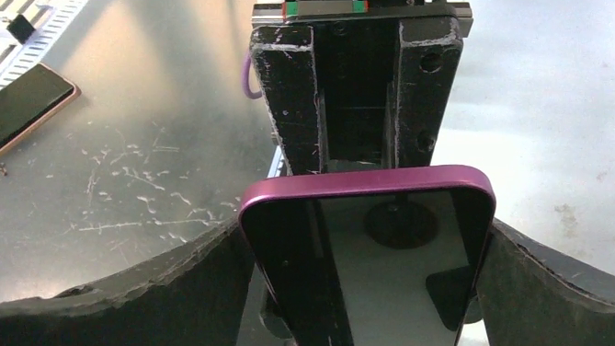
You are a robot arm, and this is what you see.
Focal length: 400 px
What's the sideways correction so the jaws line up with the phone at (x=365, y=238)?
About 0.2 cm right, I think.
